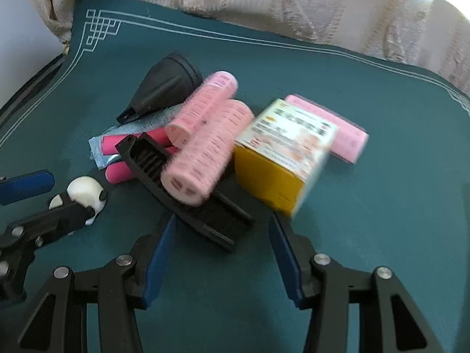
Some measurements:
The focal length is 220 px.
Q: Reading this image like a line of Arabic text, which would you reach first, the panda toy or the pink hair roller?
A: the pink hair roller
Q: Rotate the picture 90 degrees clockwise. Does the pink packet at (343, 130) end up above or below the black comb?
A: below
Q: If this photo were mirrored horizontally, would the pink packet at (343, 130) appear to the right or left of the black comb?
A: left
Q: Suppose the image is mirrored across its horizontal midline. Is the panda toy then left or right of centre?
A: left
